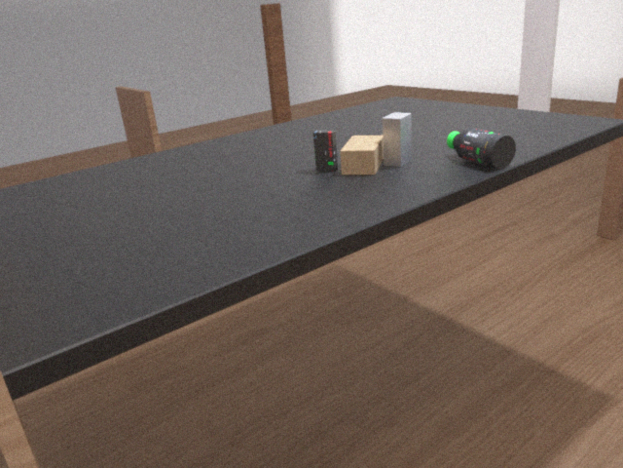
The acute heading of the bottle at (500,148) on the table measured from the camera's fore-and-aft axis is 26°.
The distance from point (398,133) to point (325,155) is 12.8 cm.
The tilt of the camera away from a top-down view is 67°.
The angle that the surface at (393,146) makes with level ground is 90°.
